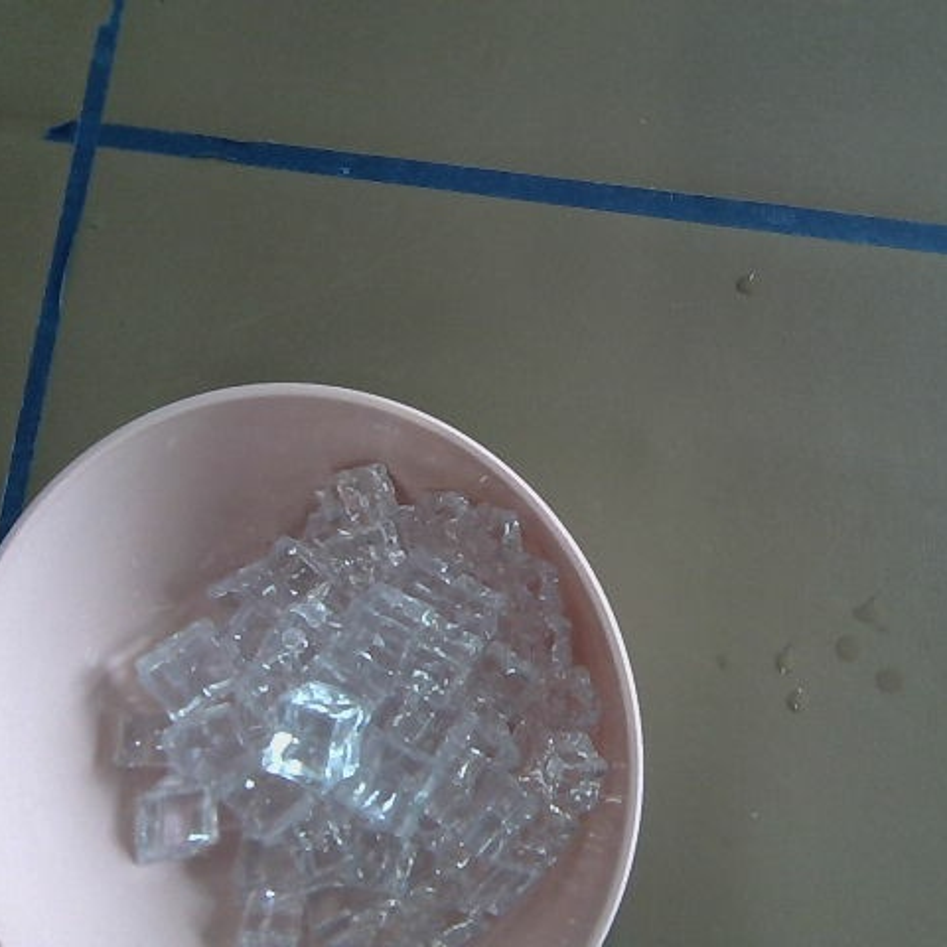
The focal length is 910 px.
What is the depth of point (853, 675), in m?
0.320
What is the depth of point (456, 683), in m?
0.297
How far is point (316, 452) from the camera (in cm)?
29.4
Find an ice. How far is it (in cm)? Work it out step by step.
Pixel: (176, 817)
Endpoints: (170, 776), (177, 858)
Apparent size = sqrt((177 - 170)**2 + (858 - 776)**2) = 82 px
Actual size ~ 2.8 cm
Distance from the camera = focal length * actual size / apparent size = 910 * 2.8 / 82 = 31.1 cm
